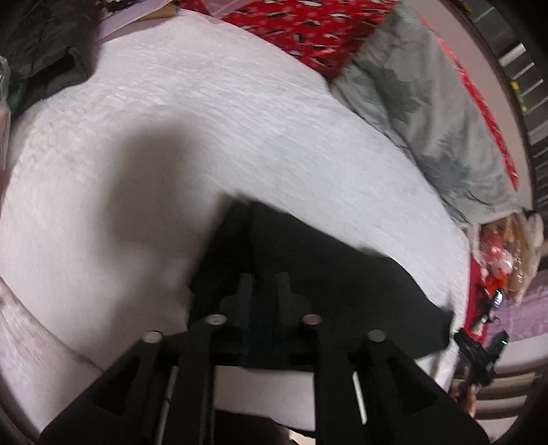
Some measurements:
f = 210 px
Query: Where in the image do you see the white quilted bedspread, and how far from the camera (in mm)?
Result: 171,136, 188 millimetres
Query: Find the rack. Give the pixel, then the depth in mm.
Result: I can't see the rack here.
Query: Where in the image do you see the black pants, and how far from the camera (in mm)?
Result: 328,274, 185 millimetres
